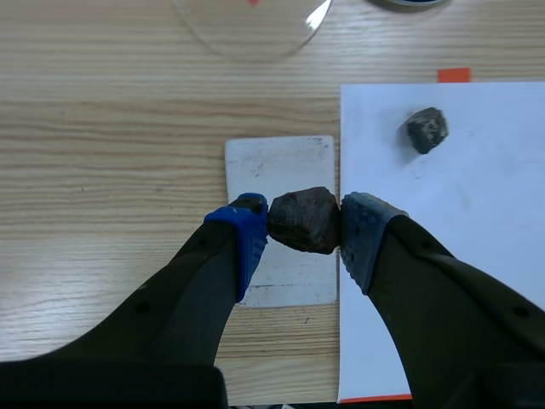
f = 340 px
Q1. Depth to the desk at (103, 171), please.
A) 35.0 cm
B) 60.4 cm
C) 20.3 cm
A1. C

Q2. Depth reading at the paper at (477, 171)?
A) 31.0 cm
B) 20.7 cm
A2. B

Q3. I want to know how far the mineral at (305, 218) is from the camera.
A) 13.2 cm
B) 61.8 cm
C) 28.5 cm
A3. A

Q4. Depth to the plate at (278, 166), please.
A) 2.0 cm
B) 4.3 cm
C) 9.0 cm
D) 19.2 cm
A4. D

